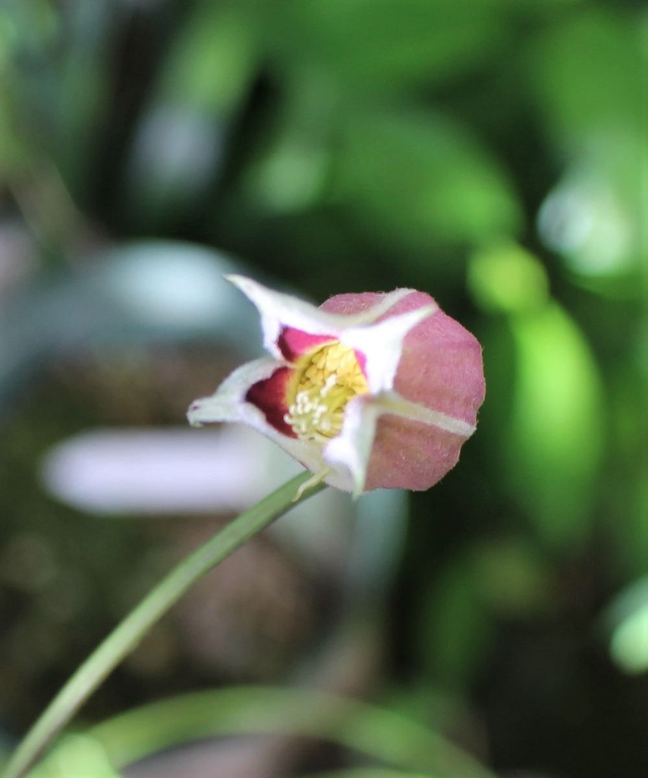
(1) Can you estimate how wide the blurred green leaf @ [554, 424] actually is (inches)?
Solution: 0.8 in.
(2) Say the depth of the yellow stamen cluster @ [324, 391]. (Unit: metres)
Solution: 0.119 m.
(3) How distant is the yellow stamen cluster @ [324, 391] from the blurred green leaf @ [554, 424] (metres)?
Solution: 0.179 m.
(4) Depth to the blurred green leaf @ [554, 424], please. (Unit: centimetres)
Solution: 29.1 cm.
